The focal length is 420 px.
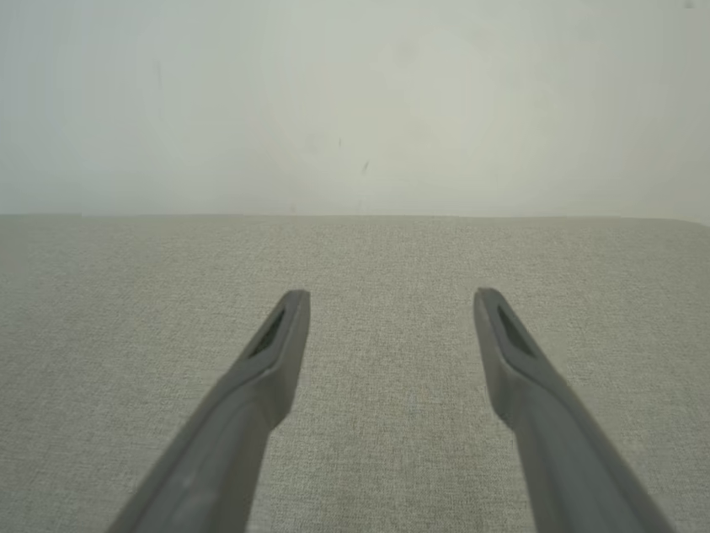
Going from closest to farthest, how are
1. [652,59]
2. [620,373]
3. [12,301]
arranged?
[620,373] < [12,301] < [652,59]

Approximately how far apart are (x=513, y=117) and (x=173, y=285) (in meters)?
0.43

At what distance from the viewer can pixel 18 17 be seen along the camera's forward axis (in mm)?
537

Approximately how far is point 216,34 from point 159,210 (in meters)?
0.28

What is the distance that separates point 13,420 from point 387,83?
18.51 inches

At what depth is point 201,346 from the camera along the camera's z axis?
0.28 meters

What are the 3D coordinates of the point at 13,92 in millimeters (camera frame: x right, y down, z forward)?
(-470, -240, 595)

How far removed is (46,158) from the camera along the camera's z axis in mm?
645

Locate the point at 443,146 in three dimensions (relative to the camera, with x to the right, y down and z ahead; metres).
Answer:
(0.118, -0.161, 0.540)

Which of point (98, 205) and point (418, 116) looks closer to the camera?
point (418, 116)

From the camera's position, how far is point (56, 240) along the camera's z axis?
1.429 feet

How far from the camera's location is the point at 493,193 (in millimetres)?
564

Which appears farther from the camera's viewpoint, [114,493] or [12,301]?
[12,301]

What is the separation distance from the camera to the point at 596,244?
37.2 centimetres

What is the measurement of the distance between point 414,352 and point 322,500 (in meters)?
0.10

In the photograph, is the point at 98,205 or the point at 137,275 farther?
the point at 98,205

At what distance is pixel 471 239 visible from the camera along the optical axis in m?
0.39

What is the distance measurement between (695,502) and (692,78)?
497 mm

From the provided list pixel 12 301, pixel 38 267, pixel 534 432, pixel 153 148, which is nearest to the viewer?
pixel 534 432

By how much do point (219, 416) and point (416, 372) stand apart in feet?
0.64

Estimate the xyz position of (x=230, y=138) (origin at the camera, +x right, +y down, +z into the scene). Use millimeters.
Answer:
(-170, -175, 582)

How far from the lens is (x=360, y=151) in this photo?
0.56 metres

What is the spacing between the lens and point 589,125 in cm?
49.3
